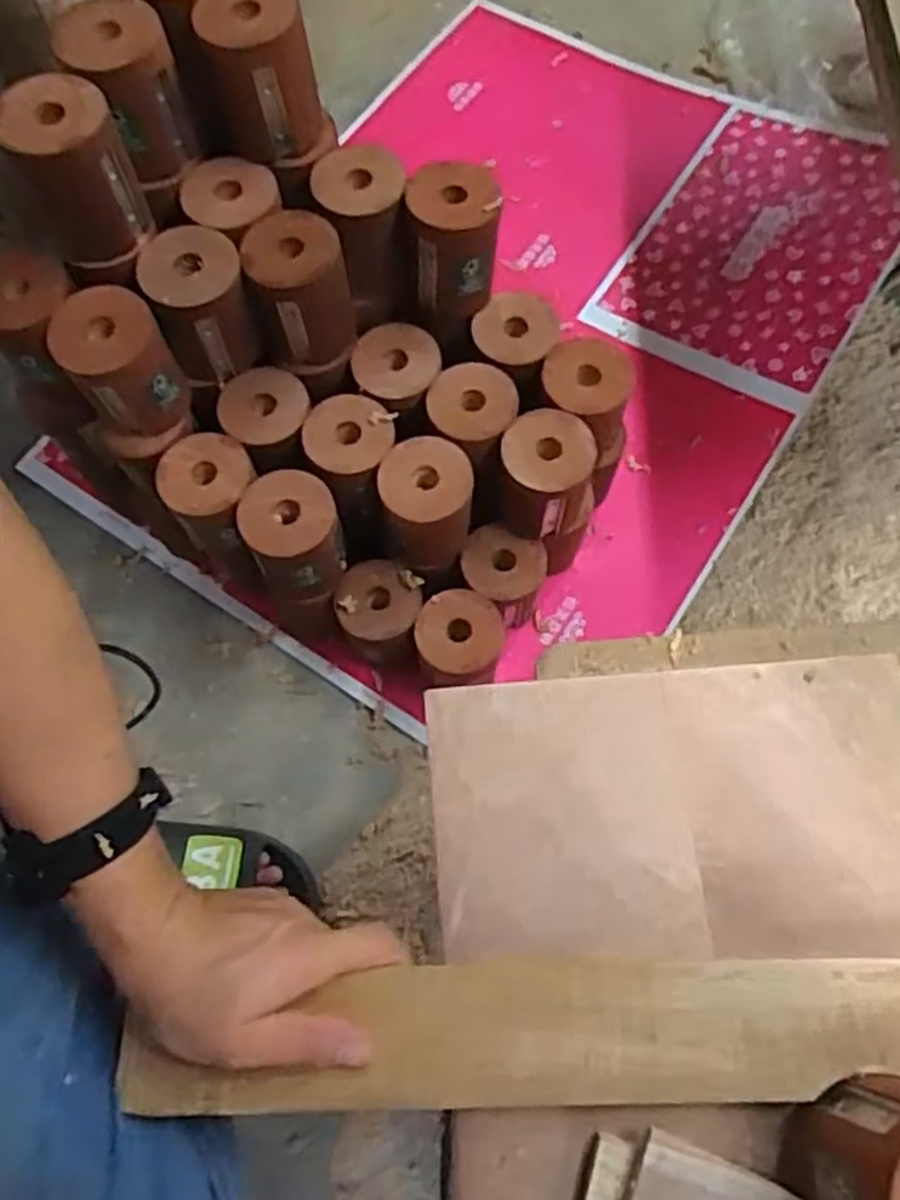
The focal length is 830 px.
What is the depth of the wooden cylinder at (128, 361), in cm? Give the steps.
Edges: (81, 290), (157, 436)
Real span ≈ 13.3 cm
Span in pixels = sqrt((157 - 81)^2 + (436 - 290)^2) = 165 px
Depth = focal length * real span / span in pixels = 830 * 13.3 / 165 = 66.9 cm
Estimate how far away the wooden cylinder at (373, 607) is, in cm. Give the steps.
Edges: (379, 560), (379, 665)
Real span ≈ 10.2 cm
Span in pixels = 665 - 560 = 105 px
Depth = focal length * real span / span in pixels = 830 * 10.2 / 105 = 80.6 cm
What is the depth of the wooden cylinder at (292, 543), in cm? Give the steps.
Edges: (291, 469), (291, 599)
Real span ≈ 11.3 cm
Span in pixels = 599 - 469 = 130 px
Depth = focal length * real span / span in pixels = 830 * 11.3 / 130 = 72.1 cm
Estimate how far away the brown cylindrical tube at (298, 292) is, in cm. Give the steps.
Edges: (280, 210), (321, 371)
Real span ≈ 14.1 cm
Span in pixels = sqrt((321 - 280)^2 + (371 - 210)^2) = 166 px
Depth = focal length * real span / span in pixels = 830 * 14.1 / 166 = 70.5 cm
